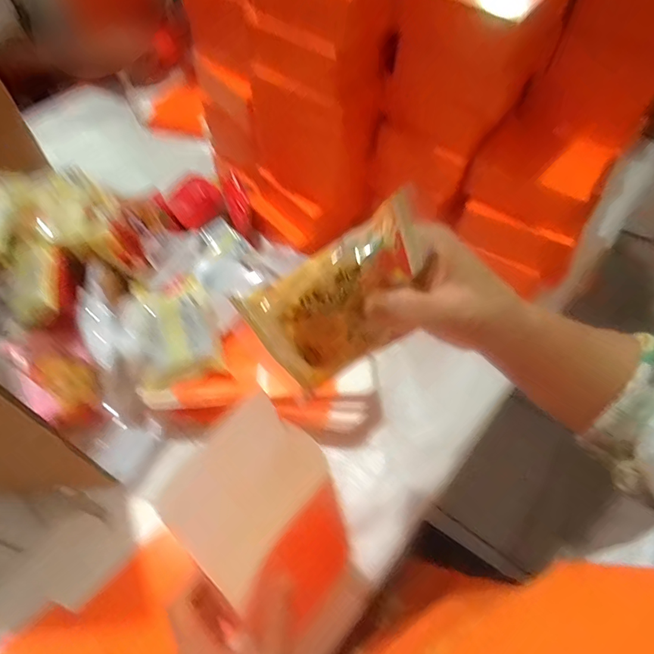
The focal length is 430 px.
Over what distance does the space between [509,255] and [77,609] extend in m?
0.591

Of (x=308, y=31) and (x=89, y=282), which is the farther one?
(x=89, y=282)

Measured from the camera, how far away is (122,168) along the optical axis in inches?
30.20

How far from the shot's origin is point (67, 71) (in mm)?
817

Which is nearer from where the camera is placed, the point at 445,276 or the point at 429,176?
the point at 445,276

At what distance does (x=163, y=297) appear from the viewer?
1.582 ft

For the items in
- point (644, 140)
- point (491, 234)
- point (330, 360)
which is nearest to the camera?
point (330, 360)

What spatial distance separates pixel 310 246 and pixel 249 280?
5.48 inches

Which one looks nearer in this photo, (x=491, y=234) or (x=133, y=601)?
(x=133, y=601)

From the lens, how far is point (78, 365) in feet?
1.515

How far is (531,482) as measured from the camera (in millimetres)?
621

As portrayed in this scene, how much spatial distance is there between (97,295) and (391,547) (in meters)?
0.422

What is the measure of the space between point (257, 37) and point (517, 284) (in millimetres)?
426

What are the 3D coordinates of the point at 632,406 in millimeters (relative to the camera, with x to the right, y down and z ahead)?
(231, 60, 328)

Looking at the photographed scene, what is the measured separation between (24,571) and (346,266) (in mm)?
445

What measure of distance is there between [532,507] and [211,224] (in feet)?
2.024

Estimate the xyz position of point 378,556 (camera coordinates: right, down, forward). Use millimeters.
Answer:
(50, 224, 426)

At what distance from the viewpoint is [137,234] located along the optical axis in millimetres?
543

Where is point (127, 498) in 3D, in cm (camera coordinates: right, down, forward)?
(-20.8, 17.9, 45.3)

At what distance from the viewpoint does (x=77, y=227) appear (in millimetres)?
516

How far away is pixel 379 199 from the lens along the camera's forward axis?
1.996 ft

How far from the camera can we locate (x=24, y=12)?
0.742 m

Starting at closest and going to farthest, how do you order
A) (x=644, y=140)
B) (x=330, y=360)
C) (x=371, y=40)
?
(x=330, y=360) → (x=371, y=40) → (x=644, y=140)
